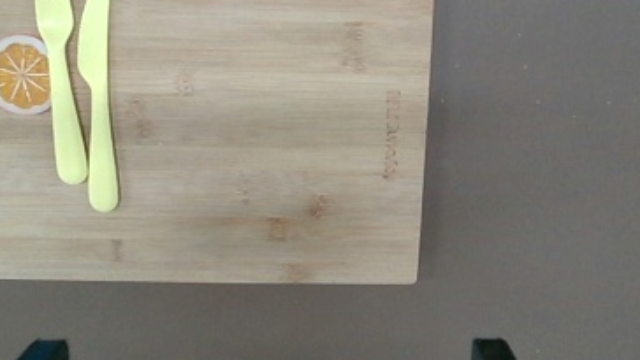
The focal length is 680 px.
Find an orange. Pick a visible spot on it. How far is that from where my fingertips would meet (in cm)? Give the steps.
Where the fingertips would meet: pixel (272, 354), depth: about 16.4 cm
Orange: pixel (18, 79), depth: about 48.5 cm
Forward = object depth - fingertip depth = 48.5 - 16.4 = 32.1 cm
Right of the fingertips: about -20.2 cm
Down from the fingertips: about -7.5 cm
Total distance = sqrt(forward^2 + right^2 + down^2) = sqrt(32.1^2 + (-20.2)^2 + (-7.5)^2) = 38.7 cm
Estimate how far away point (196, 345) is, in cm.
54.6
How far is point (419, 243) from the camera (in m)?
0.536
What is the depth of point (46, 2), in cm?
47.4
